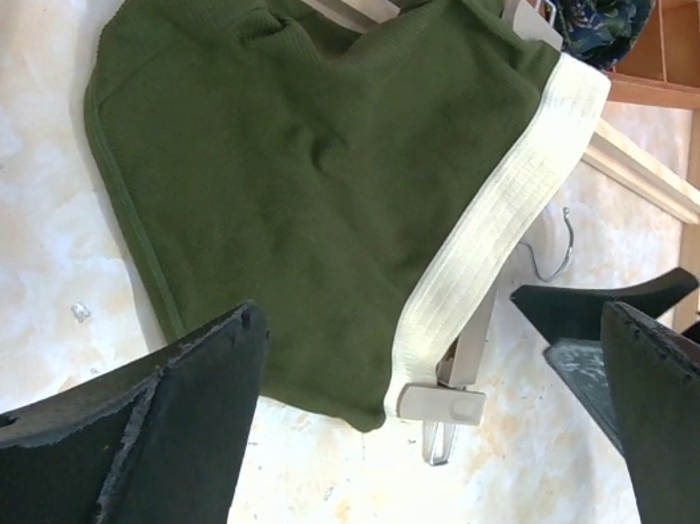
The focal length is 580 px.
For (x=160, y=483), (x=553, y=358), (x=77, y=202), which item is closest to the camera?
(x=160, y=483)

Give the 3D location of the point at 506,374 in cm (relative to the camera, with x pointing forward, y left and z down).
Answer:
(39.4, -11.0, 7.9)

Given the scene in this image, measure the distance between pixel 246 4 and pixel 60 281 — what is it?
0.135 m

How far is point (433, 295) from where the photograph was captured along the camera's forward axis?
13.10 inches

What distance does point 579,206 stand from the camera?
447mm

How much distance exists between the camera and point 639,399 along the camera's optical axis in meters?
0.116

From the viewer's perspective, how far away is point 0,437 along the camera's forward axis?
0.073 meters

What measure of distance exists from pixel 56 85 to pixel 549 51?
0.241 metres

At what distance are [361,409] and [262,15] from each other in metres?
0.197

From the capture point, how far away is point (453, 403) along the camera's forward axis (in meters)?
0.339

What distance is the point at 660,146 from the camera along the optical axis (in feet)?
1.746

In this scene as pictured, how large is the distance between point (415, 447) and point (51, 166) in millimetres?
240

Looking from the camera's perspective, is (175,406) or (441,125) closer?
(175,406)

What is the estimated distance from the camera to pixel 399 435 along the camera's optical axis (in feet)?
1.110

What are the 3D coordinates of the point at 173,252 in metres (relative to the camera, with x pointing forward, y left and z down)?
(0.257, 0.074, -0.004)

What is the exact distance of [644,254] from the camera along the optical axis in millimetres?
511

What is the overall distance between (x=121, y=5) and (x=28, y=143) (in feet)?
0.214

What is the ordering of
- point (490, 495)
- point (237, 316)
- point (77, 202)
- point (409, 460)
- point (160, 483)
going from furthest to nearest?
point (490, 495) > point (409, 460) > point (77, 202) > point (237, 316) > point (160, 483)

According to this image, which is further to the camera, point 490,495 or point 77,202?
point 490,495

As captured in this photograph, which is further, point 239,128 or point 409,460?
point 409,460

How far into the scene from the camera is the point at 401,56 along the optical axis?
0.862 ft

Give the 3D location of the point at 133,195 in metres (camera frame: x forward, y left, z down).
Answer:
(0.246, 0.086, -0.027)

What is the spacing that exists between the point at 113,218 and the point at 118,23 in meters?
0.078
